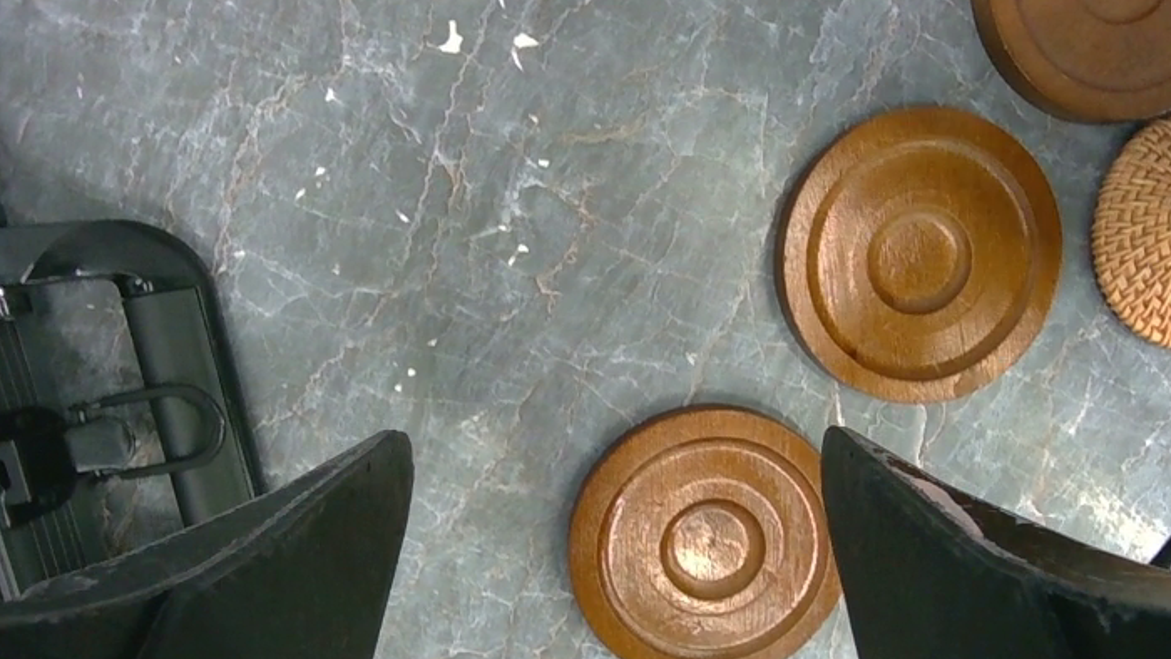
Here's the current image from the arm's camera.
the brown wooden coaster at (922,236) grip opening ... 10.8 cm
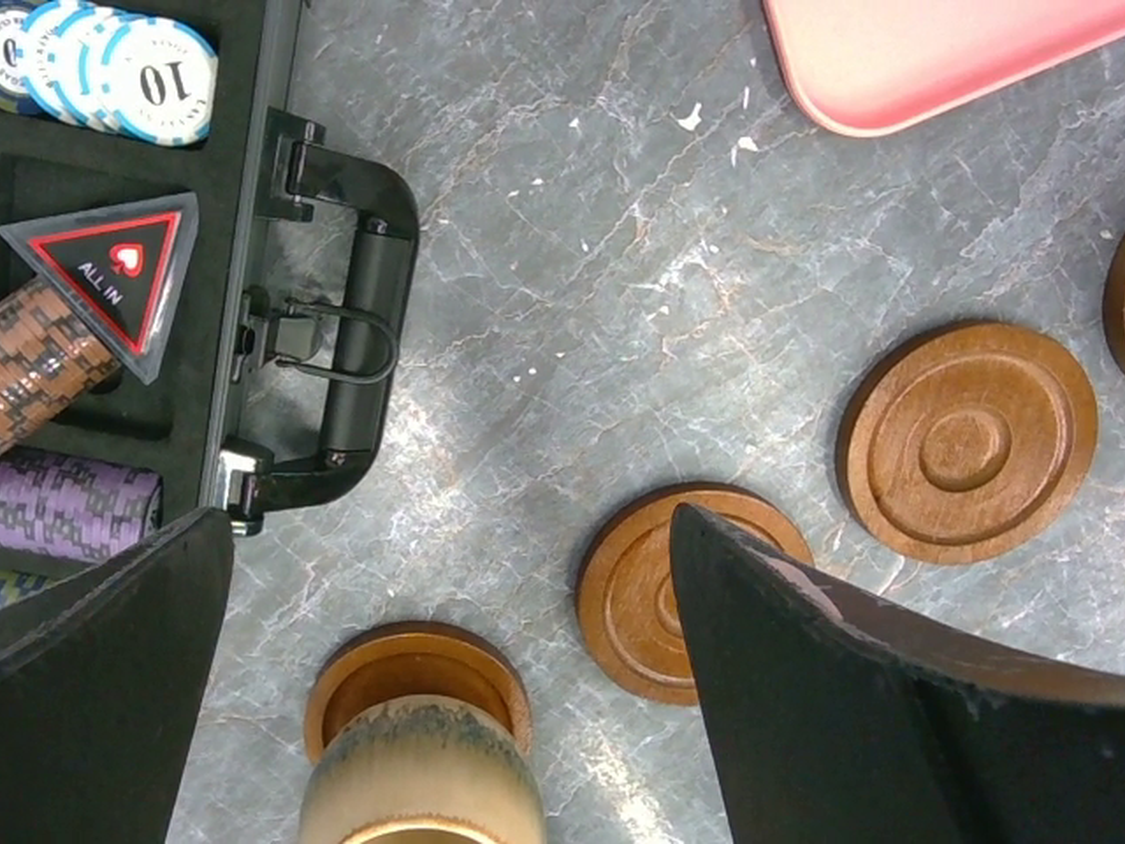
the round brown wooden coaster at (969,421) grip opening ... 11.2 cm
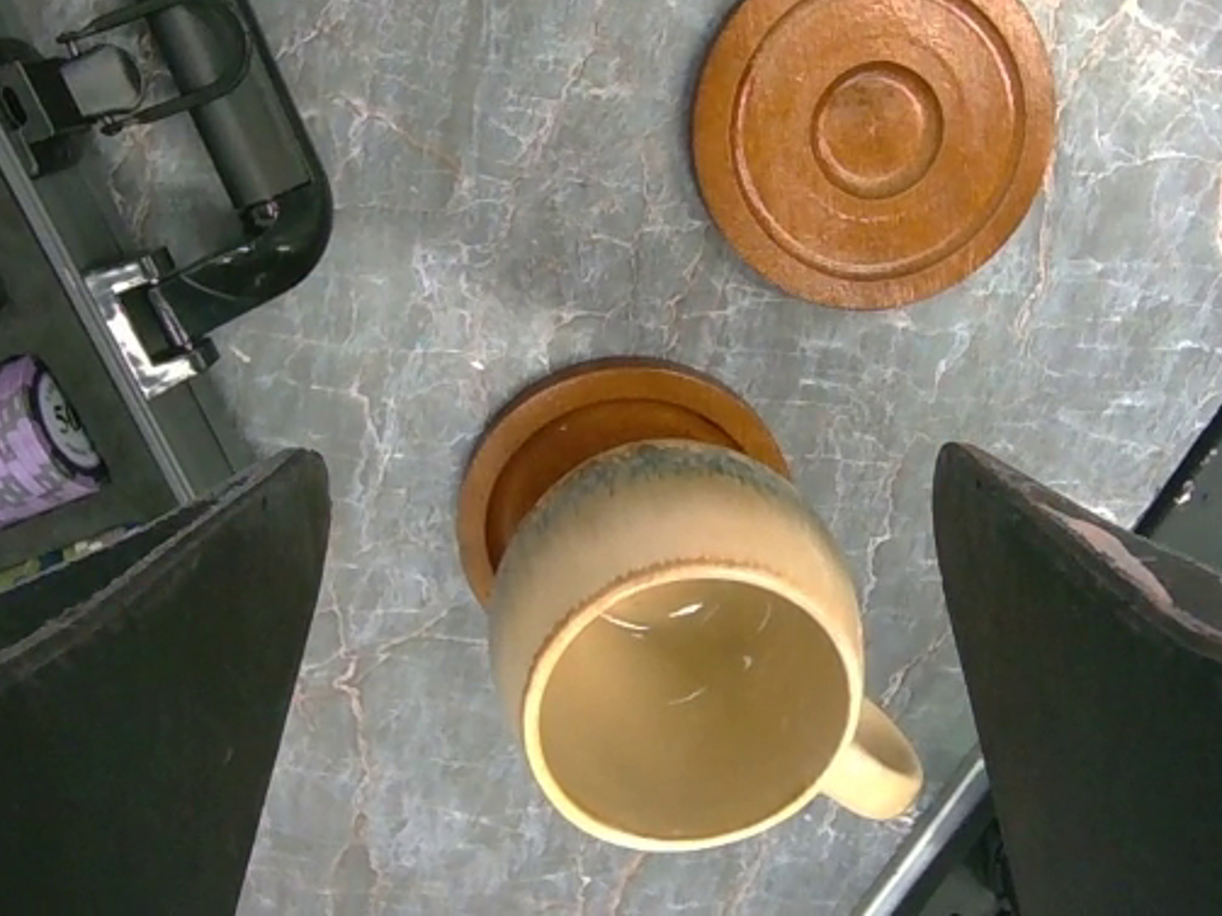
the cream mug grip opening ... 9.2 cm
